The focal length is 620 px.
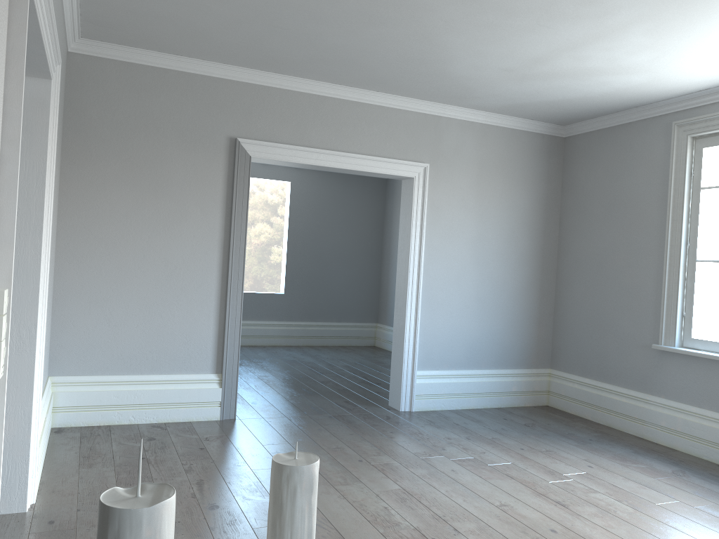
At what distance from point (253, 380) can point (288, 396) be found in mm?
795

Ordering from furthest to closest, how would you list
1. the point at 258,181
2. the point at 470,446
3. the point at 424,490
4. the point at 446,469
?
the point at 258,181 → the point at 470,446 → the point at 446,469 → the point at 424,490

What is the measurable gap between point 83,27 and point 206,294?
203cm

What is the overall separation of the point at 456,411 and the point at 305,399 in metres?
1.37

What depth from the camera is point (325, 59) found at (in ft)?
14.7

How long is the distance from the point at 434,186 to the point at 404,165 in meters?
0.36

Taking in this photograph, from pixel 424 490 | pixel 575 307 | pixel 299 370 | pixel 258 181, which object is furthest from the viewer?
pixel 258 181

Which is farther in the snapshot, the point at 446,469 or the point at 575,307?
the point at 575,307

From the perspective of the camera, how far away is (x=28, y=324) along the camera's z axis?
296cm

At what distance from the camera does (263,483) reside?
11.6 feet

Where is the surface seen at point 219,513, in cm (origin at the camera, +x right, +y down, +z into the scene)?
(-70, 123, 309)

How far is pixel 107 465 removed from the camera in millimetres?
3674

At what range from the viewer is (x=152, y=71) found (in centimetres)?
461

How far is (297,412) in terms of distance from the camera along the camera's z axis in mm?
5237

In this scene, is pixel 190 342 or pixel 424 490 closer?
pixel 424 490

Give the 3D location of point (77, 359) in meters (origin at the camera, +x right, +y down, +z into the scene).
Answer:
(-2.02, 0.68, 4.46)

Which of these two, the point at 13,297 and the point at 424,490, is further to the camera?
the point at 424,490

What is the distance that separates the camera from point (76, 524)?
2874mm

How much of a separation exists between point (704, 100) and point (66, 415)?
5.25 metres

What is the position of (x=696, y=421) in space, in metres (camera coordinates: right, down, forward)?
(2.52, 1.16, 4.65)

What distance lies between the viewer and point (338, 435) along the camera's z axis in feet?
15.1

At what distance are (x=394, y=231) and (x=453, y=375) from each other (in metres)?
4.10

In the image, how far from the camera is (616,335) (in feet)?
17.8
